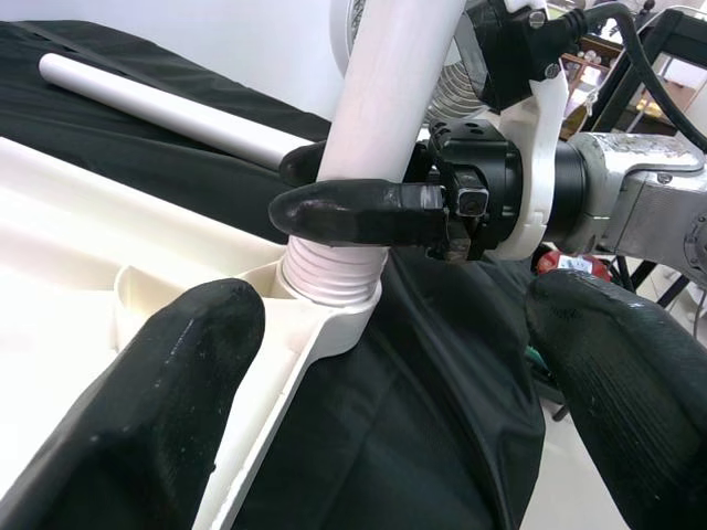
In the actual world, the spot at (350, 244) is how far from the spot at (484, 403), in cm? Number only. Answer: 11.2
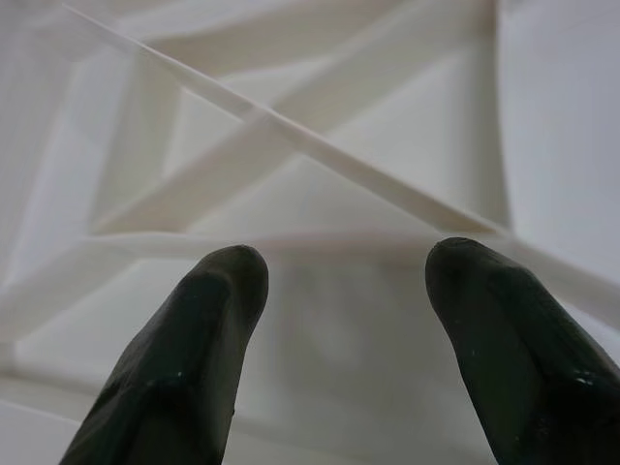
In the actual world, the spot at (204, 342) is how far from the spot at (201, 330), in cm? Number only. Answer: 0.2
